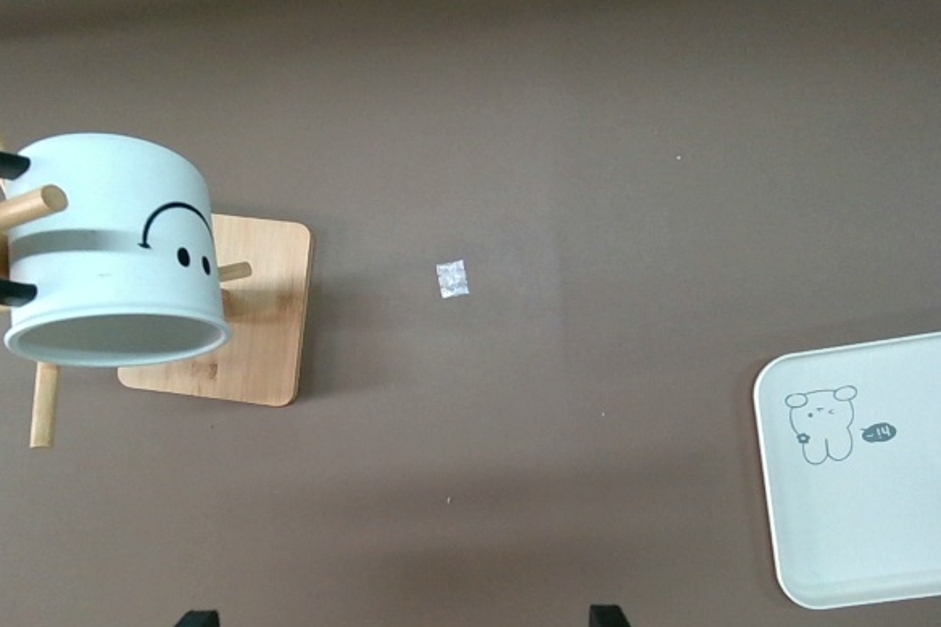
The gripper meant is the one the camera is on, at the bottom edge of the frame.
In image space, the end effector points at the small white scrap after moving up.
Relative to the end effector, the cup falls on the left.
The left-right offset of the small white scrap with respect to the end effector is 12 mm to the right.
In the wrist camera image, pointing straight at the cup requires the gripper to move up.
